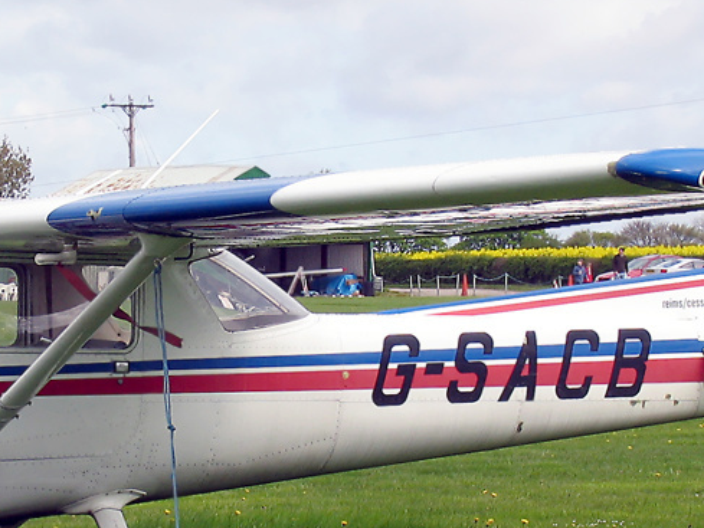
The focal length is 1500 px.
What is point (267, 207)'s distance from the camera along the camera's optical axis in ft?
22.1

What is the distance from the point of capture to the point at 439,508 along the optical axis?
42.4 ft

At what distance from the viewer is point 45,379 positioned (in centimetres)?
762

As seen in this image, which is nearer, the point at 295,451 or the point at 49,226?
the point at 49,226

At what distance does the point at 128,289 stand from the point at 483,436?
9.90ft

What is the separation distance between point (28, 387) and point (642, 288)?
14.7 ft

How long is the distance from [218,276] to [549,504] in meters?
5.68

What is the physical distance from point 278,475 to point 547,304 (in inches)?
84.9

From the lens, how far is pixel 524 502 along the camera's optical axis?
13.5 metres

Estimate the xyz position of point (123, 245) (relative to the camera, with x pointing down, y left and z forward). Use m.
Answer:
(-0.10, 1.23, 8.02)

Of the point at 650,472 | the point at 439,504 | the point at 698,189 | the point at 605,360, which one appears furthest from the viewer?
the point at 650,472

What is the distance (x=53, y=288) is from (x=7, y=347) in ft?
1.40

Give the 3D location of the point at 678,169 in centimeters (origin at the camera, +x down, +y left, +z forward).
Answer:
(-34, -119, 557)

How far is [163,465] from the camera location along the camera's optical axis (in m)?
8.47

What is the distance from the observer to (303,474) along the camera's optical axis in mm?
9119

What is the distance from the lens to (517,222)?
310 inches

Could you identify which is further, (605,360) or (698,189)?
(605,360)

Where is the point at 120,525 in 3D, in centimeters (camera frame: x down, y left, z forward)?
(147, 130, 830)

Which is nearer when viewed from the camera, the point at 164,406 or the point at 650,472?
the point at 164,406

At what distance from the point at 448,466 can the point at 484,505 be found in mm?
3464

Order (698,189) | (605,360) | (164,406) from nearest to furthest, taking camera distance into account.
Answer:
(698,189)
(164,406)
(605,360)

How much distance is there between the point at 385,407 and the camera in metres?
9.12

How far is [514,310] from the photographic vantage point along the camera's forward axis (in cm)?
973
